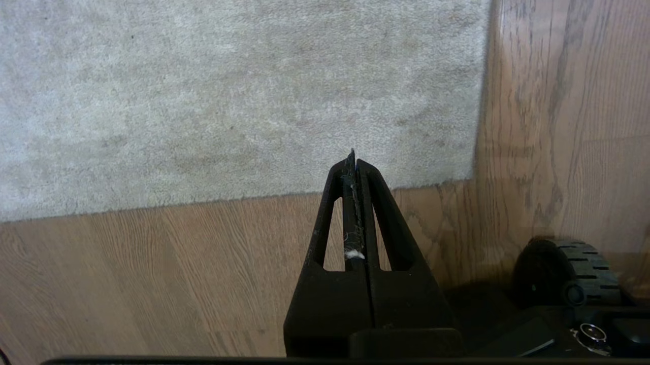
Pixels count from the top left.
Q: Of the surface at (235, 219) and the surface at (495, 116), which has the smaller depth?
1. the surface at (495, 116)
2. the surface at (235, 219)
A: 1
Q: How far does the surface at (167, 226) lie from the point of view of this shot?
1. 53 cm
2. 31 cm
A: 1
Q: Need to know how much deeper the surface at (213, 340) is than the surface at (554, 153).
1. 19 cm
2. 34 cm
A: 1
Q: Along the viewing direction, how far away is the surface at (416, 209)?
1. 26 cm
2. 101 cm
3. 51 cm
A: 3
Q: From where this photo was taken, how far away is the surface at (402, 39)?
1. 40 cm
2. 87 cm
A: 1
